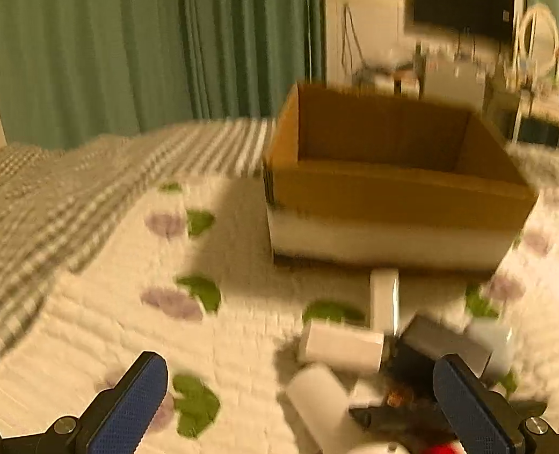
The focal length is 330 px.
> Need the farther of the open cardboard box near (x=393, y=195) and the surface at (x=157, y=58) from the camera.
The more distant is the surface at (x=157, y=58).
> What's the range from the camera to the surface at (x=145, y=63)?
Estimated at 1486 mm.
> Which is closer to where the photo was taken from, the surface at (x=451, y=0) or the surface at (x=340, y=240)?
Should be the surface at (x=340, y=240).
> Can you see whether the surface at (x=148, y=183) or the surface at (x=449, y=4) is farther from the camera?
The more distant is the surface at (x=449, y=4).
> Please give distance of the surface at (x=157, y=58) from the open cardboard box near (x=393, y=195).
It's about 1875 mm.
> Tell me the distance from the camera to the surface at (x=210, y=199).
The camera is 364 mm from the surface at (x=210, y=199).
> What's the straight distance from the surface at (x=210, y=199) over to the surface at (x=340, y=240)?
Estimated: 170 mm.
